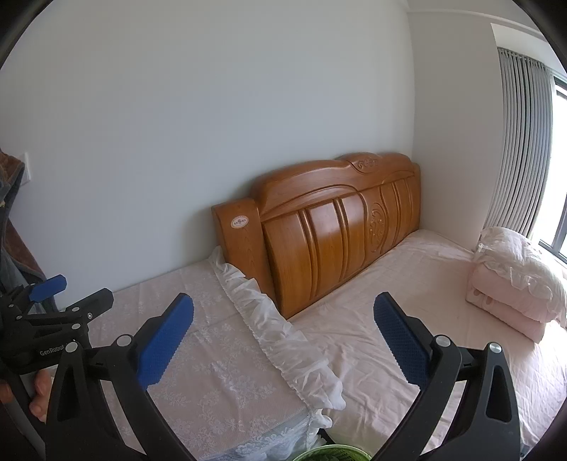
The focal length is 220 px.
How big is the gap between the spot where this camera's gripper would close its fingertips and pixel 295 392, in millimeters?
333

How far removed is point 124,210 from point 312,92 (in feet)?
2.67

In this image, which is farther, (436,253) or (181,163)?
(436,253)

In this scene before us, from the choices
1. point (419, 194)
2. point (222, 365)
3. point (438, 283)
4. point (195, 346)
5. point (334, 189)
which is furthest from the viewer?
point (419, 194)

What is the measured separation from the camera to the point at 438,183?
129.7 cm

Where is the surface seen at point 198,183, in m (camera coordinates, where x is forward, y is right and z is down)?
(0.650, -0.269, -0.161)

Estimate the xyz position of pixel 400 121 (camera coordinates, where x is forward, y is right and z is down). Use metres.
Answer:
(1.172, 0.788, -0.751)

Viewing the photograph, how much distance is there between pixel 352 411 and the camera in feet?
1.64

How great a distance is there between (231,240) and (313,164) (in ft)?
1.40

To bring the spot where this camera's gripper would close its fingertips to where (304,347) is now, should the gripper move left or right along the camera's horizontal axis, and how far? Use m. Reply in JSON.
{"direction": "right", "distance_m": 0.043}

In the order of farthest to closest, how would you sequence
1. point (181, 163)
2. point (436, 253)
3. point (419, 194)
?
point (419, 194) > point (436, 253) > point (181, 163)

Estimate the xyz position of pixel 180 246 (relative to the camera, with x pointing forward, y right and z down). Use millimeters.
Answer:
(686, -350, 46)

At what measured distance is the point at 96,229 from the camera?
490 millimetres

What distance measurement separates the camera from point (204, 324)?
0.49m

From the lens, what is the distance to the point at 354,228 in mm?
953

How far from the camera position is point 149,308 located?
1.701 feet

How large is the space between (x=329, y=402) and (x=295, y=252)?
1.757 feet

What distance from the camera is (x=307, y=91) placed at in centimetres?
73.4

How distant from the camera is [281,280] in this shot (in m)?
0.77

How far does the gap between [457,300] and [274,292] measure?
0.95m

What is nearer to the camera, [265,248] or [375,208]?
[265,248]

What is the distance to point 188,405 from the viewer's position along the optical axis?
11.56 inches

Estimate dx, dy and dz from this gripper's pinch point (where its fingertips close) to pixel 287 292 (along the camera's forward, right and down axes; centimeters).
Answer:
(67.2, 1.4, 18.3)

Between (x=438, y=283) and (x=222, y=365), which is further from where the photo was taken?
(x=438, y=283)

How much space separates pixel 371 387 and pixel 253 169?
867 mm

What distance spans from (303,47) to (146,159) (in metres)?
0.72

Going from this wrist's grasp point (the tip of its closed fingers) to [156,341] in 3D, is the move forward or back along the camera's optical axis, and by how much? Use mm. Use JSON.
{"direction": "back", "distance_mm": 56}
